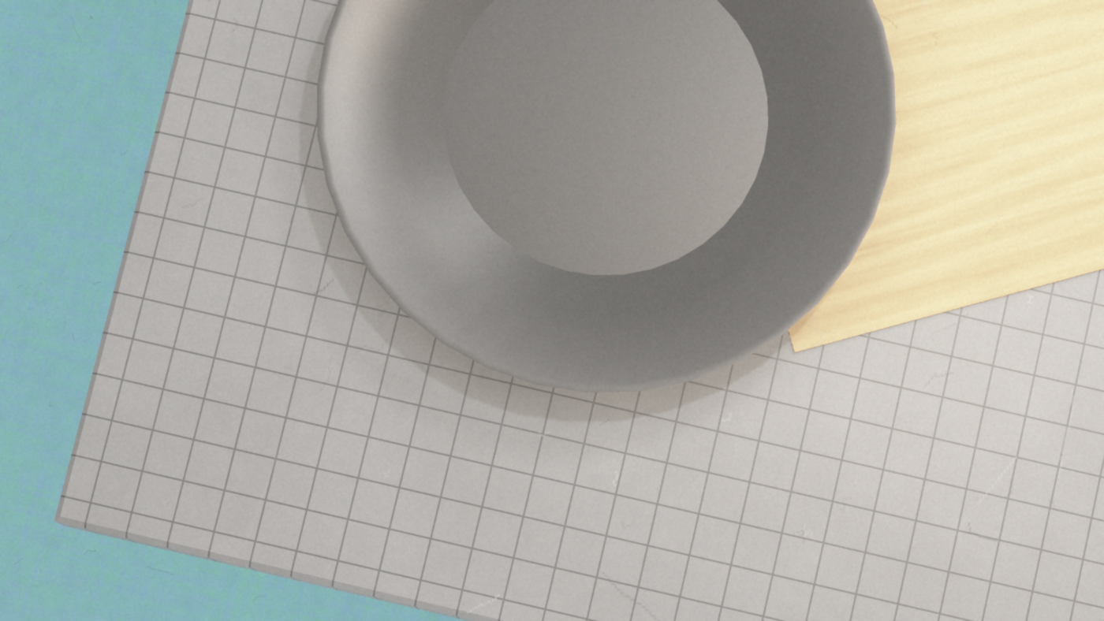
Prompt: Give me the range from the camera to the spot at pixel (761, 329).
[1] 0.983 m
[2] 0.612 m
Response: 1

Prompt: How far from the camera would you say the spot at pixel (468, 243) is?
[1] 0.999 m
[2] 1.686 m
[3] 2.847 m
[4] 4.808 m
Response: 1

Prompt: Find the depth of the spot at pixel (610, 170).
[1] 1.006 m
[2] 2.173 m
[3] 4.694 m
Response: 1

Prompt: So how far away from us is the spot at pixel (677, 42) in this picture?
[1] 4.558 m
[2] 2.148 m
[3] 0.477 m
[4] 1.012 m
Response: 4

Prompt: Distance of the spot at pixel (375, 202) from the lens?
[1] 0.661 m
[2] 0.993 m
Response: 2

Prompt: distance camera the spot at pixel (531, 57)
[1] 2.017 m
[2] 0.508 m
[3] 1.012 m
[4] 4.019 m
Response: 3

